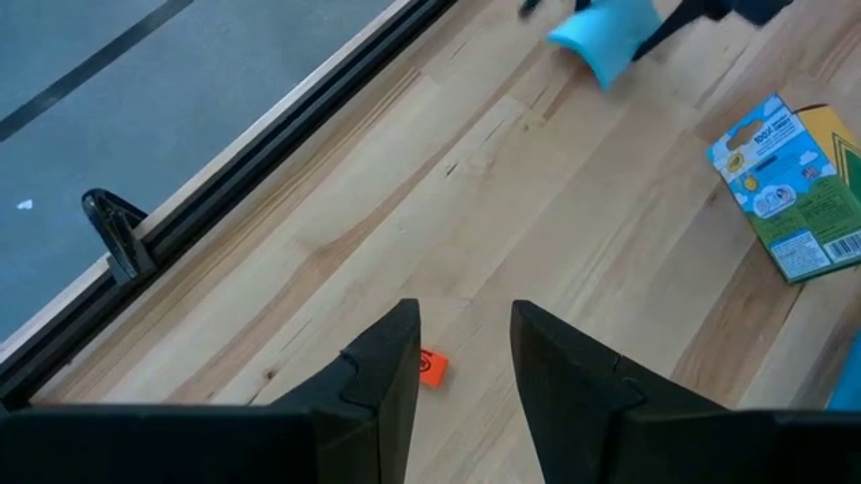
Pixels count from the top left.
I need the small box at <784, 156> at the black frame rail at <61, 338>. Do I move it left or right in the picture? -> left
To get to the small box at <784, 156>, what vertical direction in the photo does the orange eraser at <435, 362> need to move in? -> up
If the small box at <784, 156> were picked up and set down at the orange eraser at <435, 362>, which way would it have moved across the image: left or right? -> left
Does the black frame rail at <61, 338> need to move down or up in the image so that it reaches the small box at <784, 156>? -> up
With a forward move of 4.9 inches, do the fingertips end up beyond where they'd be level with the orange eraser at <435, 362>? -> no
